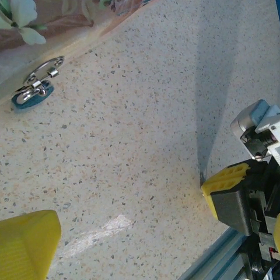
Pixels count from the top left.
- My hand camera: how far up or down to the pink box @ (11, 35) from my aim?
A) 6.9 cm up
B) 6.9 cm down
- A
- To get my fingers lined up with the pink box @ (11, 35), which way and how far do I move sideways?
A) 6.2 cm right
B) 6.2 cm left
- B
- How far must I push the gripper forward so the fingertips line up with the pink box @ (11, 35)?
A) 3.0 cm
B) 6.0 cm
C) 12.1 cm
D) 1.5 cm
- A
